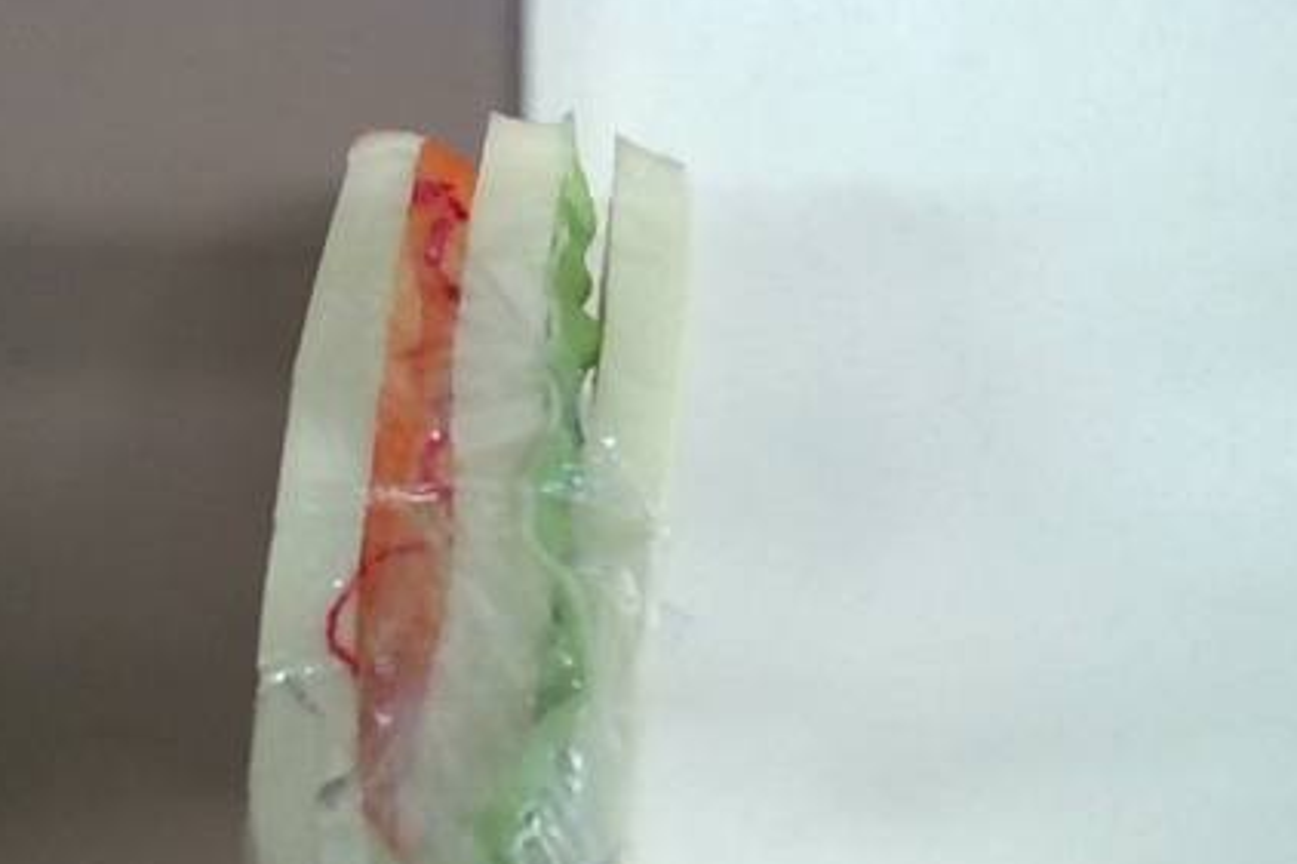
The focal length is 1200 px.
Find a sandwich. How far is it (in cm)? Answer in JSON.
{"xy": [471, 653], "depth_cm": 12.4}
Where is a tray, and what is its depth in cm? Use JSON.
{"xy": [1117, 345], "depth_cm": 28.2}
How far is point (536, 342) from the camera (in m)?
0.140
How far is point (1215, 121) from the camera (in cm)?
26.8
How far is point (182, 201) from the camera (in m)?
0.267
